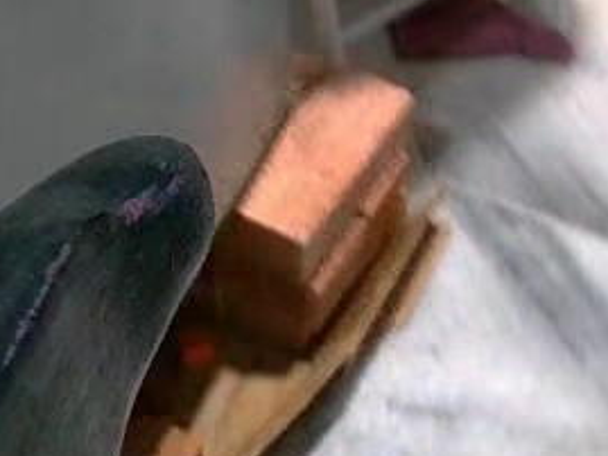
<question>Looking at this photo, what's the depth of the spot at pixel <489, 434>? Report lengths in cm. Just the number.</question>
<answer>83.4</answer>
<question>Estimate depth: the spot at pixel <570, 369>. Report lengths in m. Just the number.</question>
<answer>0.867</answer>
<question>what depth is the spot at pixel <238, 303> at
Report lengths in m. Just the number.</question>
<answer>0.842</answer>
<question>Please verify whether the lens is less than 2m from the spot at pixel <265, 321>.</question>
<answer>yes</answer>
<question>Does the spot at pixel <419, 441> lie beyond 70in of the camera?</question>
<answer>no</answer>
